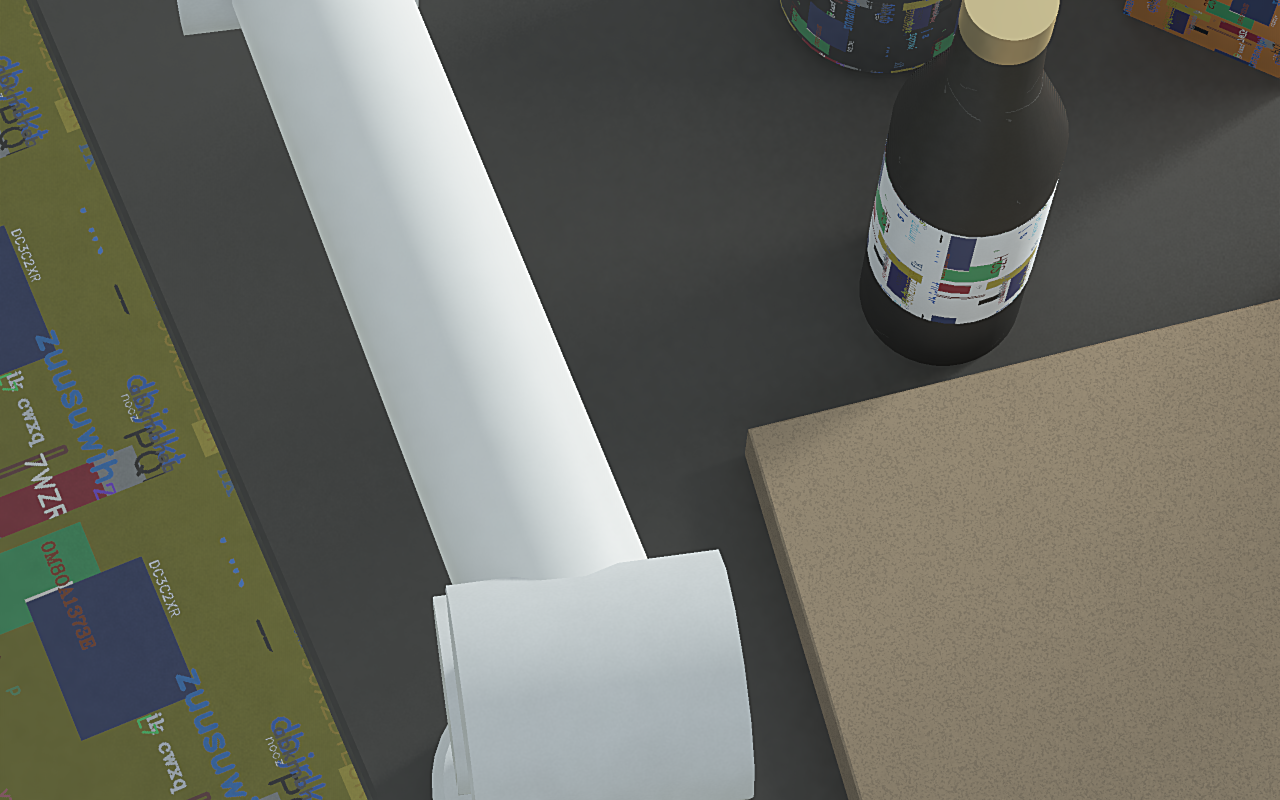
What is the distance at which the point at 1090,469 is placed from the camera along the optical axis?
52.51 inches

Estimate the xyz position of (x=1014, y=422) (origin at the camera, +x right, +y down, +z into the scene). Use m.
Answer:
(0.134, 0.008, 1.340)

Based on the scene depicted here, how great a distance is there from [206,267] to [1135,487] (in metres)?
0.350

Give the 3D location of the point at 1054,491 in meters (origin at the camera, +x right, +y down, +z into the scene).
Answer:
(0.147, 0.033, 1.330)

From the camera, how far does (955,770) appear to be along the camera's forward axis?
129.1 centimetres

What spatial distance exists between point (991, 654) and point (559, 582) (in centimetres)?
41.3

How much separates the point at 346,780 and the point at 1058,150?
2.996 feet

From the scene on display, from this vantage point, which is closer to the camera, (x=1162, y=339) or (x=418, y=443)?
(x=418, y=443)

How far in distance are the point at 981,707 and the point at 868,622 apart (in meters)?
0.049

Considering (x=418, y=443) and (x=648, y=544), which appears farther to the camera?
(x=648, y=544)

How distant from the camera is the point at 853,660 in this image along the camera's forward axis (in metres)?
1.305

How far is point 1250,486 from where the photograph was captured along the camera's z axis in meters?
1.333

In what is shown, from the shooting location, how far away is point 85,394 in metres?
2.141

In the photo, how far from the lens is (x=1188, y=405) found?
1.344 metres

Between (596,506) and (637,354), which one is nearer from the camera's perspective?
(596,506)

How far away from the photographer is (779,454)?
133.3cm

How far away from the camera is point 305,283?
1.382m
